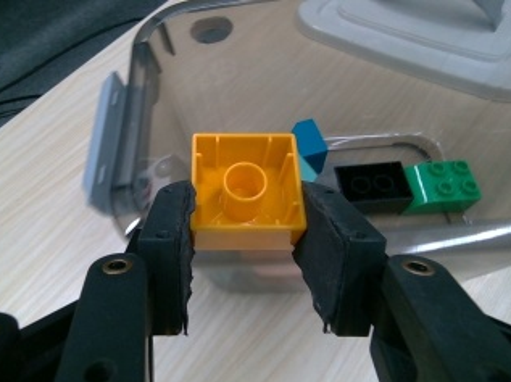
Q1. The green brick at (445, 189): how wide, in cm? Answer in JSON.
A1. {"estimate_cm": 4.4}

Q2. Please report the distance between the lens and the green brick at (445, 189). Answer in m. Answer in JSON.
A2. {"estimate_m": 0.243}

